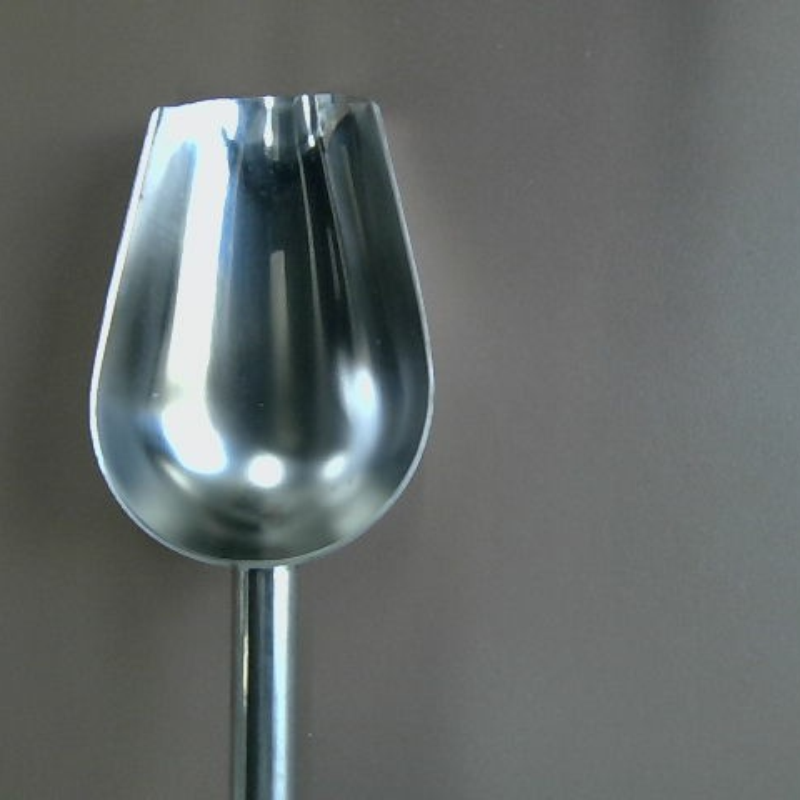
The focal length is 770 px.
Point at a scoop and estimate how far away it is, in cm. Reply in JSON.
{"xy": [264, 370], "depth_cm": 22.9}
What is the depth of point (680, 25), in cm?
23.8
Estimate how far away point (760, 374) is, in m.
0.24
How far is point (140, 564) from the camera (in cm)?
26.2
